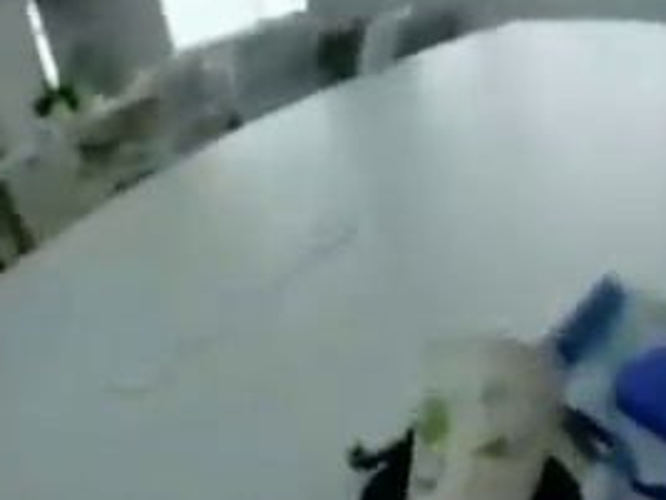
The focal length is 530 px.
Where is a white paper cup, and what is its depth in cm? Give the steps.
Pixel: (490, 401)
Edges: (416, 432), (547, 450)
Size in the image = sqrt((547 - 416)^2 + (450 - 432)^2) = 132 px
Physical size: about 5.6 cm
Distance = focal length * physical size / size in the image = 530 * 5.6 / 132 = 22.5 cm
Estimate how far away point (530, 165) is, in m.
0.58
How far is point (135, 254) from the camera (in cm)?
61.3
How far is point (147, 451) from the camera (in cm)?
32.6
